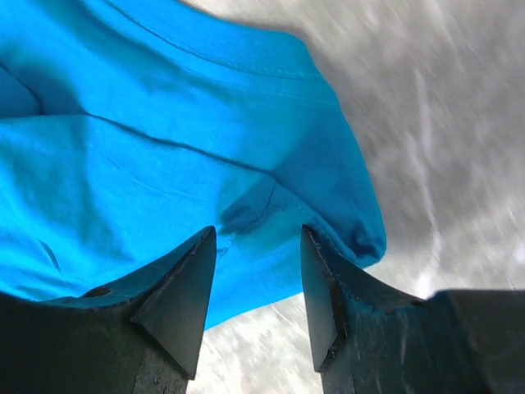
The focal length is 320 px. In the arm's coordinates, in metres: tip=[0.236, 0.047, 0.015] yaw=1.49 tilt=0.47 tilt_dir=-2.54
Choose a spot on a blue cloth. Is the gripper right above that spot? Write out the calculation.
Blue cloth: pixel (159, 121)
Spot straight below the gripper: (259, 232)
Gap right in the picture ≈ -0.045 m
Gap up in the picture ≈ 0.049 m
Picture right, in the arm's axes = (cos(yaw), sin(yaw)) = (cos(1.49), sin(1.49)) = (0.081, 0.997)
Picture up, in the arm's axes = (-sin(yaw), cos(yaw)) = (-0.997, 0.081)
Move = gap right · picture right + gap up · picture up = -0.045 · (0.081, 0.997) + 0.049 · (-0.997, 0.081) = (-0.052, -0.041) m
New position = tip + move = (0.236, 0.047) + (-0.052, -0.041) = (0.184, 0.006) m
Length of the move = √((-0.052)² + (-0.041)²) = 0.066 m
Lined up (within 0.02 m)? 0.066 ≥ 0.02, so no
